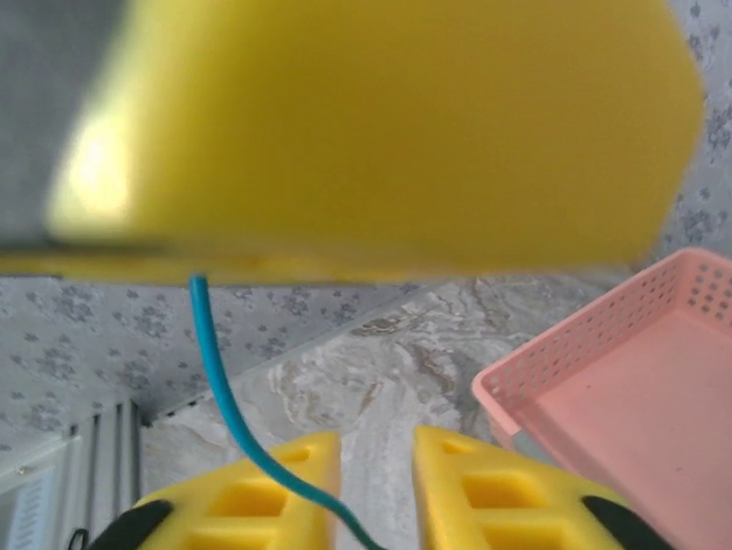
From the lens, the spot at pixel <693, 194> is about 21.9 inches away.
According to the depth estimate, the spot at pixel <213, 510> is 2.5 inches from the camera.
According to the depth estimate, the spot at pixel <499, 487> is 2.8 inches from the camera.
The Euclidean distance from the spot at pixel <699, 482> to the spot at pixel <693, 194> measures 13.9 inches.
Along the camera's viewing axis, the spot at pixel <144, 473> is 20.1 inches out.
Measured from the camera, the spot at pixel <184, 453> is 20.4 inches away.
